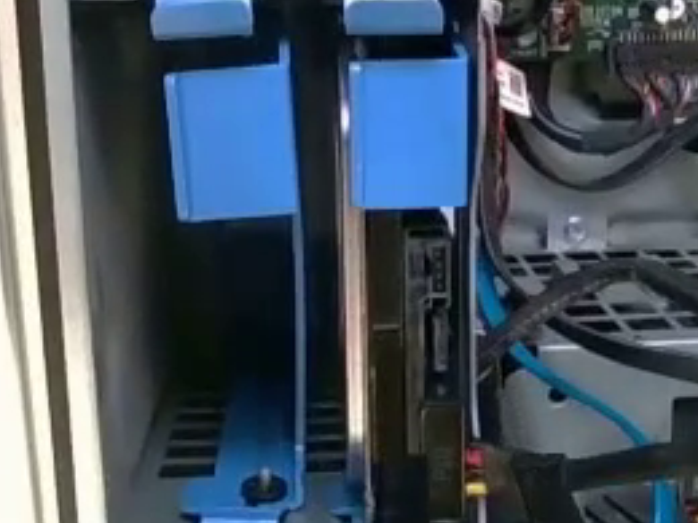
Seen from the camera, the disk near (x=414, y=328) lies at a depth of 0.196 metres.
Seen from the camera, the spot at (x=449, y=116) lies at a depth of 0.182 metres.
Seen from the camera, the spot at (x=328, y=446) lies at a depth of 0.240 metres.
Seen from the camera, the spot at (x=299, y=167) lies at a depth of 0.191 metres.
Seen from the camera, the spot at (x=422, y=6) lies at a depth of 0.172 metres.
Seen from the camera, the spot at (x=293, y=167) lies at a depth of 0.186 metres.
